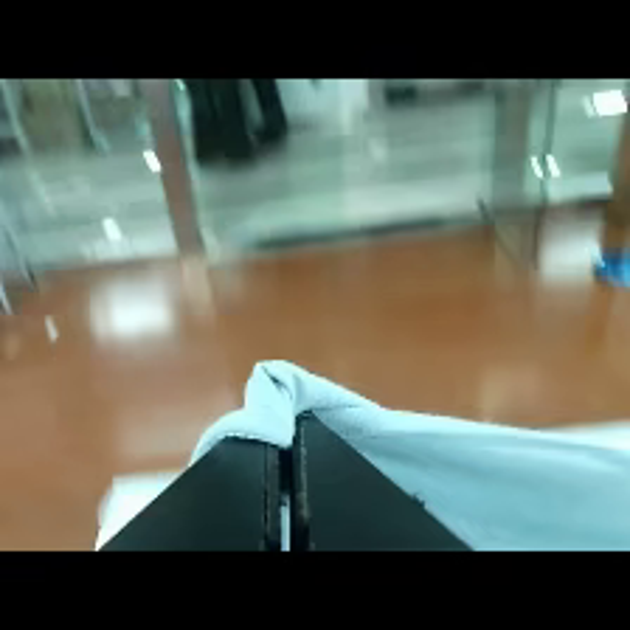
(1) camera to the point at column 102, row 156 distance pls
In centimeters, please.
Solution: Roughly 100.2 cm from the viewpoint.
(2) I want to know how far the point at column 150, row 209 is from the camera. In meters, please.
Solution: Somewhere near 1.048 m.
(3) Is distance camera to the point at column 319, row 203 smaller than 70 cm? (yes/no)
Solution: No.
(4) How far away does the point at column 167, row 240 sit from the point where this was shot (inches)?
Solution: Roughly 42.2 in from the viewpoint.
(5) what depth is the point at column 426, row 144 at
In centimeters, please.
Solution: I'd estimate 102.0 cm.
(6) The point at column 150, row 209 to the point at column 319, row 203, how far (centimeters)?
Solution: I get 26.2 cm.
